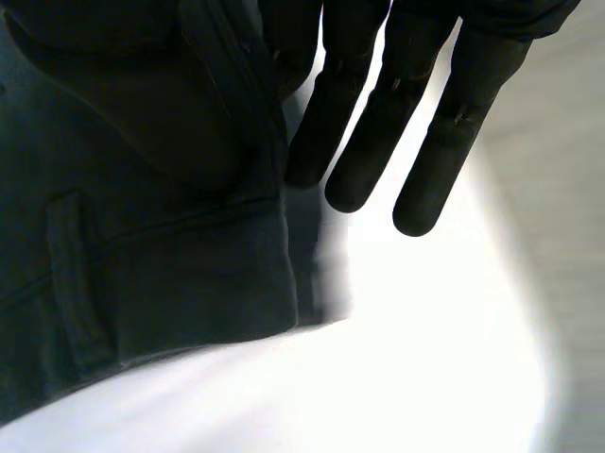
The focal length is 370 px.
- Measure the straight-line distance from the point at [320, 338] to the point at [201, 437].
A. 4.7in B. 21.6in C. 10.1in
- A.
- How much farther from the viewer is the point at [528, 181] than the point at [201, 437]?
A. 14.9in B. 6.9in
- A.
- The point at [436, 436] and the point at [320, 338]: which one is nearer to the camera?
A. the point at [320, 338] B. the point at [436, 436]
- A.
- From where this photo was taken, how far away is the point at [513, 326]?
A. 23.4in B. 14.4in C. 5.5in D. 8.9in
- A.
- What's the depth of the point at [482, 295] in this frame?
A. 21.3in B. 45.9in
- A.
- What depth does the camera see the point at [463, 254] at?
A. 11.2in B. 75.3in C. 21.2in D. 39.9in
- C.
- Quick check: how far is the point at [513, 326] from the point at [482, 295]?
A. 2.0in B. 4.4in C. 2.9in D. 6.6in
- B.
